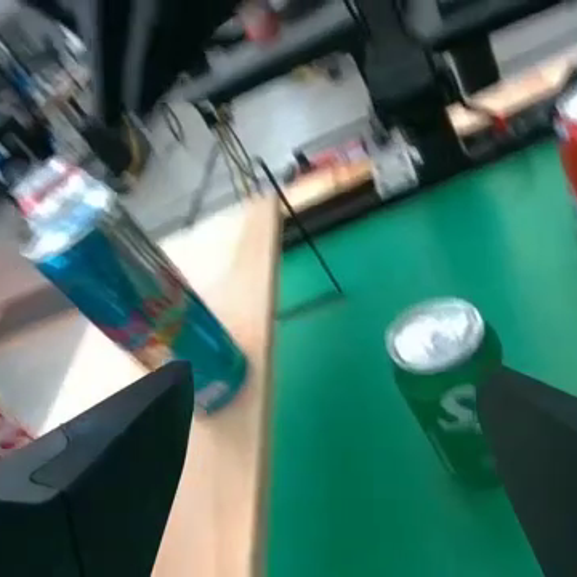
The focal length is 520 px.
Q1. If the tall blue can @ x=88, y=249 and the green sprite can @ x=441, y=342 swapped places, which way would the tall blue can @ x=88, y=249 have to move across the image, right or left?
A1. right

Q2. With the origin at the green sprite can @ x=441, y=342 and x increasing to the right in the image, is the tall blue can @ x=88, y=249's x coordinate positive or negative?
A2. negative

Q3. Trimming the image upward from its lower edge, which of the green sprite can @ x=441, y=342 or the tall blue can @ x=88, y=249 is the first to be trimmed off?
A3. the green sprite can

